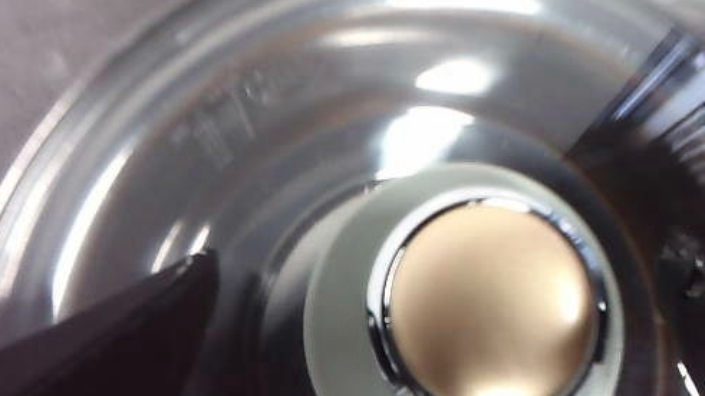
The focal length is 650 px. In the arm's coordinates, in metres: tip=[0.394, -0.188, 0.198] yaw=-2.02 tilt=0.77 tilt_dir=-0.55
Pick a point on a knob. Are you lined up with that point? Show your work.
Knob: pixel (494, 313)
Where the gripper would land, going straight down: (439, 265)
Error right in the picture ≈ 0.007 m
Error up in the picture ≈ -0.012 m
Picture right, in the arm's axes = (cos(yaw), sin(yaw)) = (cos(-2.02), sin(-2.02)) = (-0.434, -0.901)
Picture up, in the arm's axes = (-sin(yaw), cos(yaw)) = (0.901, -0.434)
Move = error right × picture right + error up × picture up = 0.007 × (-0.434, -0.901) + (-0.012) × (0.901, -0.434) = (-0.014, -0.001) m
Goal = tip + move = (0.394, -0.188) + (-0.014, -0.001) = (0.380, -0.189) m
Length of the move = √((-0.014)² + (-0.001)²) = 0.014 m
Lined up (within 0.02 m)? 0.014 < 0.02, so yes
